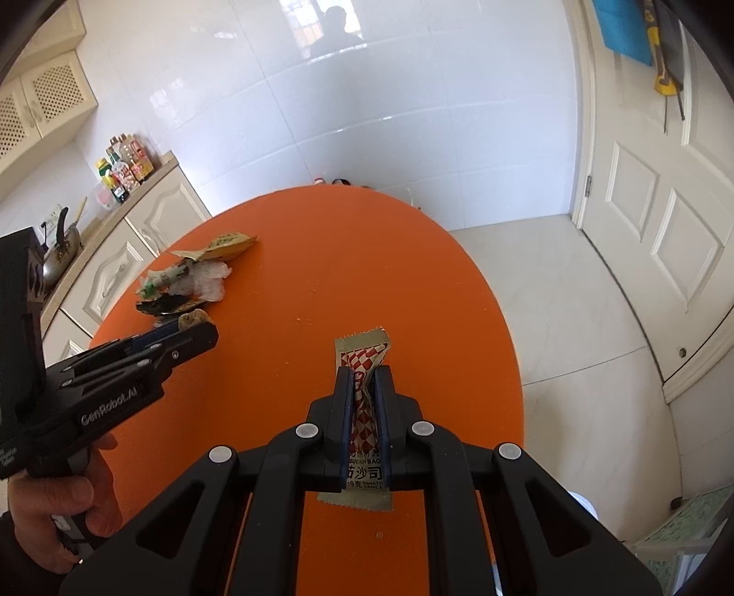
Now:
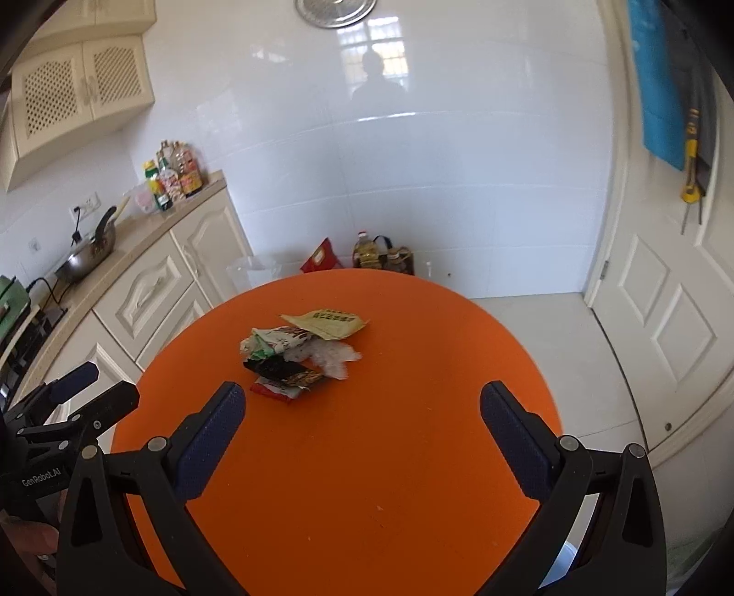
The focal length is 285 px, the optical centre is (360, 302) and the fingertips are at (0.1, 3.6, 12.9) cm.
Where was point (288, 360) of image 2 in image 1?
[173, 293]
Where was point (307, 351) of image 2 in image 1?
[190, 281]
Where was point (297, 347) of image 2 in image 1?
[180, 277]
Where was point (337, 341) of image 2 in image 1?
[211, 260]
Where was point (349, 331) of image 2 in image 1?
[228, 249]
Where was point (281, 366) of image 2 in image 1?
[167, 301]
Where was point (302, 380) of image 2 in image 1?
[178, 310]
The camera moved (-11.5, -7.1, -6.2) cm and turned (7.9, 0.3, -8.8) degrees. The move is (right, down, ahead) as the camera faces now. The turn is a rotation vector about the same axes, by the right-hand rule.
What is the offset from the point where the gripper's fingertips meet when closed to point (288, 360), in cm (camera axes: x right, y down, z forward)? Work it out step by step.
Same point in image 1: (173, 293)
Lens distortion: too large to triangulate
Estimated depth ≈ 31.9 cm
Right of the camera ≈ -8.4 cm
Down from the camera ≈ 6.7 cm
Offset = (right, down, depth) - fingertips = (-8.4, 6.7, 31.9) - (0.1, 3.6, 12.9) = (-8.5, 3.1, 19.0) cm
If I closed now, would that point be between the fingertips? no
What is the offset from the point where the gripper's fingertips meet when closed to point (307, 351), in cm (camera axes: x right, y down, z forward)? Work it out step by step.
Same point in image 1: (190, 281)
Lens distortion: too large to triangulate
Estimated depth ≈ 32.4 cm
Right of the camera ≈ -6.2 cm
Down from the camera ≈ 5.7 cm
Offset = (right, down, depth) - fingertips = (-6.2, 5.7, 32.4) - (0.1, 3.6, 12.9) = (-6.3, 2.1, 19.5) cm
If I closed now, would that point be between the fingertips? no
